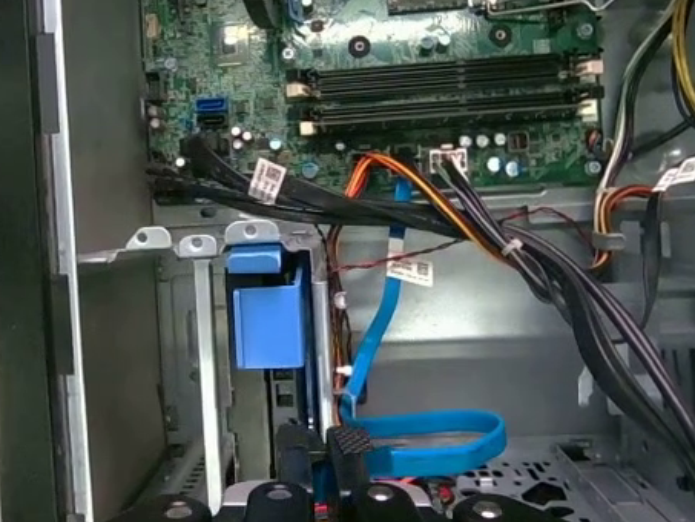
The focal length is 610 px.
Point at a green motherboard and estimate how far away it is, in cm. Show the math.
Pixel: (381, 57)
Opposite edges: (144, 16), (594, 16)
Span in pixels = 594 - 144 = 450 px
Actual span ≈ 24.4 cm
Distance from the camera = focal length * actual span / span in pixels = 610 * 24.4 / 450 = 33.1 cm
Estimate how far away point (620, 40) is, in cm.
32.8
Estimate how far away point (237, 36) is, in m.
0.340
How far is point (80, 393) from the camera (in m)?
0.193
